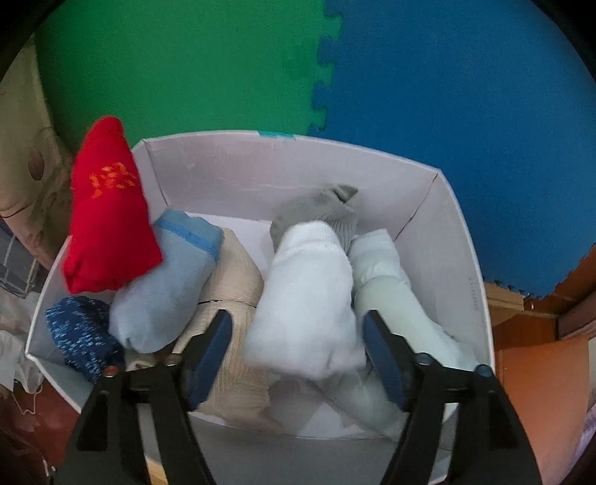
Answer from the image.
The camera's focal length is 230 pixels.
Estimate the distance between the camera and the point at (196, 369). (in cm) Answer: roughly 6.6 cm
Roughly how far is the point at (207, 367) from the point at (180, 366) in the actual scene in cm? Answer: roughly 1.1 cm
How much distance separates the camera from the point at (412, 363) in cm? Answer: roughly 6.8 cm
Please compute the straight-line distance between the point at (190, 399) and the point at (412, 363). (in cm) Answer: roughly 7.7 cm
